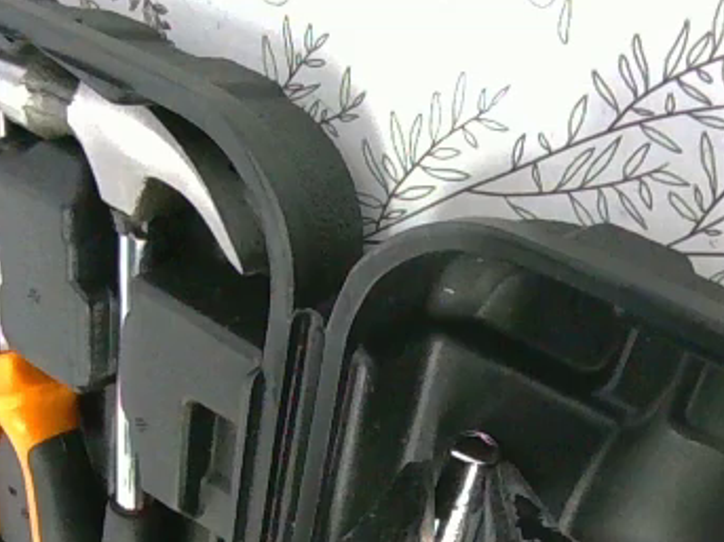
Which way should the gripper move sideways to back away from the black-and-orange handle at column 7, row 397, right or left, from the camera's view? right
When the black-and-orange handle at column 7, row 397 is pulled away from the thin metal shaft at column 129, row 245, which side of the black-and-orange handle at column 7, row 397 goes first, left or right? left
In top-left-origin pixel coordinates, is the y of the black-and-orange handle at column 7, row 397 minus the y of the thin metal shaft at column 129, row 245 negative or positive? positive
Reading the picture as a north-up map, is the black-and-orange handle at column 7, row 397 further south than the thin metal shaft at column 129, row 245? yes
